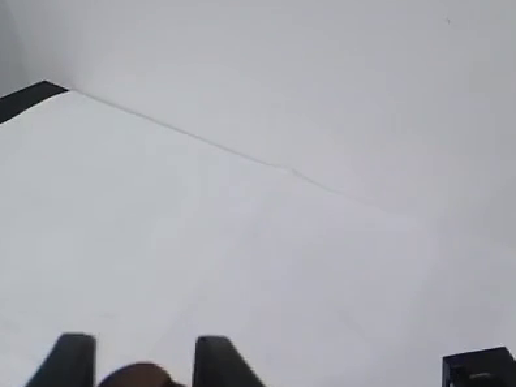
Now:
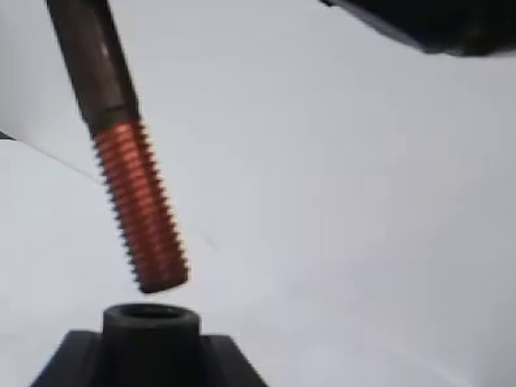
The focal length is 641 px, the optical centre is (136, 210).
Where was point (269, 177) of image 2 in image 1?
[362, 98]
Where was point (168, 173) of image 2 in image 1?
[242, 107]
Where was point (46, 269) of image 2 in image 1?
[135, 278]
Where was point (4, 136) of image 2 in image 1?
[54, 88]
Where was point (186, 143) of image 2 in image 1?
[258, 71]
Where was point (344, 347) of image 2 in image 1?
[477, 292]
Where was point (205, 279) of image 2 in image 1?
[306, 236]
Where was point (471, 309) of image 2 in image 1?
out of view
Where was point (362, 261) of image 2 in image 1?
[486, 179]
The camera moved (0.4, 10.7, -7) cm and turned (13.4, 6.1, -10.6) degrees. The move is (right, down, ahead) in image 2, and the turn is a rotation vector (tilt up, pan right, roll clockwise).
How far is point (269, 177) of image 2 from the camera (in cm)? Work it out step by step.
In image 1: (362, 98)
Lens distortion: small
With the camera's turn undone = (362, 98) rotated by (-13.4, -6.1, 10.6) degrees = (289, 285)
Parallax in y = 285 - 177 = 108 px
Pixels from centre = 285 - 210 = 75 px
Depth = (focal length * move down - pixels from centre * move ahead) / parallax = (641 * 10.7 - 75 * (-7)) / 108 = (6858.7 - (-525)) / 108 = 7383.7 / 108 = 68.4 cm
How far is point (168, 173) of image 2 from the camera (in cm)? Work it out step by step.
In image 1: (242, 107)
Lens distortion: small
With the camera's turn undone = (242, 107) rotated by (-13.4, -6.1, 10.6) degrees = (175, 272)
Parallax in y = 272 - 173 = 99 px
Pixels from centre = 272 - 210 = 62 px
Depth = (focal length * move down - pixels from centre * move ahead) / parallax = (641 * 10.7 - 62 * (-7)) / 99 = (6858.7 - (-434)) / 99 = 7292.7 / 99 = 73.7 cm
